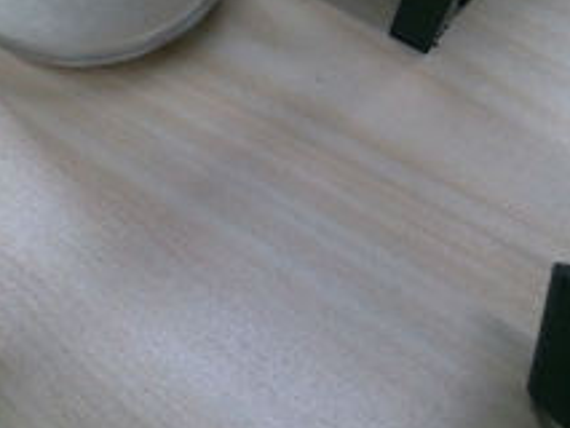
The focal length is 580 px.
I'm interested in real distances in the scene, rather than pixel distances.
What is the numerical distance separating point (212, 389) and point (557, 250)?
94 millimetres

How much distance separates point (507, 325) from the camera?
0.476ft

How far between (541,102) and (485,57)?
21 mm

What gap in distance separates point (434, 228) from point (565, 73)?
71mm

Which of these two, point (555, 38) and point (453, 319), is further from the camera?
point (555, 38)

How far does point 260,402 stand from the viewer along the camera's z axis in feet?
0.419

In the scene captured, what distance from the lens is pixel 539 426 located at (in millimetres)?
134

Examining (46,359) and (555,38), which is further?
(555,38)

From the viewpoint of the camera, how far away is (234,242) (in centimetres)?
14.6

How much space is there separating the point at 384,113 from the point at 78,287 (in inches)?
3.84

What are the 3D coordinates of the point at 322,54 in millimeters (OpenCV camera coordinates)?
(10, -48, 181)

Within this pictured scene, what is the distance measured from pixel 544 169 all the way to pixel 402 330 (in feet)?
0.210

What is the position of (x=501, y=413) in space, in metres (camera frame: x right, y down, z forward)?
(0.047, 0.044, 0.135)

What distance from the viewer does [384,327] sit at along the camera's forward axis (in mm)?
141

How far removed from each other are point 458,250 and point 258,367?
0.196 feet

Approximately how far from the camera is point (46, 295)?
5.23 inches

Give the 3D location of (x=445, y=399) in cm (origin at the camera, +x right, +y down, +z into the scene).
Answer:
(3.5, 4.2, 13.4)

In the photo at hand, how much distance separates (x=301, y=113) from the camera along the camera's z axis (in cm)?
16.9

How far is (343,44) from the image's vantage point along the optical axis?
0.185 m

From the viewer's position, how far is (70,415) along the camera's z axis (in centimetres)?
12.0
